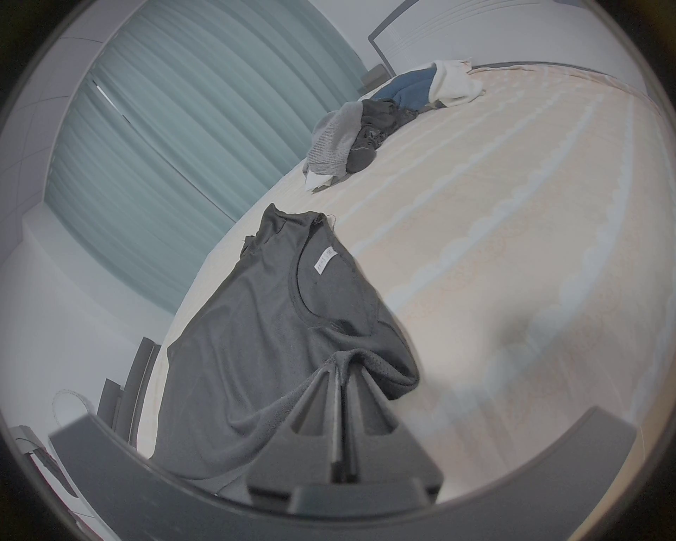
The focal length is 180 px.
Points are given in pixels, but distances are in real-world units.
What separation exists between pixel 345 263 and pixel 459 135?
266mm

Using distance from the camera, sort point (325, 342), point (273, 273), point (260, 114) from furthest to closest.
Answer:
1. point (260, 114)
2. point (273, 273)
3. point (325, 342)

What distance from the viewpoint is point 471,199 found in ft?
0.440

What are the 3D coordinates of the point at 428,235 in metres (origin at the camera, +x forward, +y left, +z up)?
(0.144, -0.077, 0.030)

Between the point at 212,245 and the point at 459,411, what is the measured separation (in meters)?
2.013

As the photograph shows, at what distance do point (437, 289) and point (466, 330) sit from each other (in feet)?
0.112

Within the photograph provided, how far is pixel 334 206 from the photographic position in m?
0.295

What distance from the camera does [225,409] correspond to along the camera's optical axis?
5.95 inches

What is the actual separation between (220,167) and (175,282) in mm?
1445

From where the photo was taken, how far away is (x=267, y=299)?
8.95 inches

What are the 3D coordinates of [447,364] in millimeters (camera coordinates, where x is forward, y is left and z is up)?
(84, -60, -51)

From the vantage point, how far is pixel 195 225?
1415 mm

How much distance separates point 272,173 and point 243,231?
35.56 inches

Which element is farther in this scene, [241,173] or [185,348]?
[241,173]

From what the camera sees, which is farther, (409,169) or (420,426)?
(409,169)

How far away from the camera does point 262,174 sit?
4.382 ft

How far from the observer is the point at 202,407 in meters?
0.175

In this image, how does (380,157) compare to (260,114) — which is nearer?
(380,157)

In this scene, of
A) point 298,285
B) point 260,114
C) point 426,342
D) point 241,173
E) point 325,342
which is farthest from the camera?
point 241,173

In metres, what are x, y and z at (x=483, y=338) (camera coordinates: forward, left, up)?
(0.079, -0.078, -0.036)

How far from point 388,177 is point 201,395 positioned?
1.388 feet

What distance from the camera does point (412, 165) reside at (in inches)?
9.02

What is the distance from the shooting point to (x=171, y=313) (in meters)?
1.926
